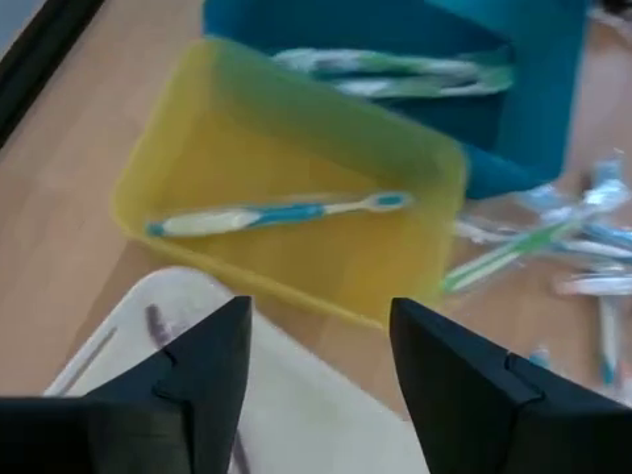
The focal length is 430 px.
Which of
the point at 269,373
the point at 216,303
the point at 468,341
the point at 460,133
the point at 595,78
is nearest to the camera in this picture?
the point at 468,341

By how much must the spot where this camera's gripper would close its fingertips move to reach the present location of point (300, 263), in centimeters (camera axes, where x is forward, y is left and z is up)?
(18.5, 1.2, 0.1)

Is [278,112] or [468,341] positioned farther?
[278,112]

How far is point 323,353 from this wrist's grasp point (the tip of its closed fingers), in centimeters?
18.6

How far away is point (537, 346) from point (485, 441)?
1.002ft

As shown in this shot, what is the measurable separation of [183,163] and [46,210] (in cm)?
9.2

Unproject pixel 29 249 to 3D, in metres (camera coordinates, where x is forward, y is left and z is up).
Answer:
(0.248, 0.177, -0.008)

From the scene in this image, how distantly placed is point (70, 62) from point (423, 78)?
0.263 meters

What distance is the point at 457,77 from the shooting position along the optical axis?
355 mm

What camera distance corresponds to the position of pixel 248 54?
0.248 metres

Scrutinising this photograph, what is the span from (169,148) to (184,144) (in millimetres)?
16

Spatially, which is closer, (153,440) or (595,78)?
(153,440)

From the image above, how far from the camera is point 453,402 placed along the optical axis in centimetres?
7.7

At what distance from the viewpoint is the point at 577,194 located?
379 mm

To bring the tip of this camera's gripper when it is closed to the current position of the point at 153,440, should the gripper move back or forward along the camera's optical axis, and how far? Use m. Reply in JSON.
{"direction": "back", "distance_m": 0.065}

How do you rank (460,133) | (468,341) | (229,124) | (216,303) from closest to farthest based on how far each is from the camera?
(468,341) < (216,303) < (229,124) < (460,133)

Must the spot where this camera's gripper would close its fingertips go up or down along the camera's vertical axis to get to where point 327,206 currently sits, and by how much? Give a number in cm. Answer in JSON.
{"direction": "up", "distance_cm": 4.2}

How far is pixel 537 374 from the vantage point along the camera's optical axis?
70 millimetres

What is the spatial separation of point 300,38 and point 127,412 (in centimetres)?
34.6

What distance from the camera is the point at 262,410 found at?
0.869 feet

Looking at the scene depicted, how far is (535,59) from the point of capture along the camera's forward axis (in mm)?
368

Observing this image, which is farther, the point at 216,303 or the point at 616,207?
the point at 616,207

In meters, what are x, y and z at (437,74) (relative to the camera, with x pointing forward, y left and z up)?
(0.352, -0.097, 0.131)

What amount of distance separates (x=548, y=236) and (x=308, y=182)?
0.186m

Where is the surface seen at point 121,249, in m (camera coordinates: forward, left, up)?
(0.264, 0.125, -0.008)

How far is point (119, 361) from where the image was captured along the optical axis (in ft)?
0.696

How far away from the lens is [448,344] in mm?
80
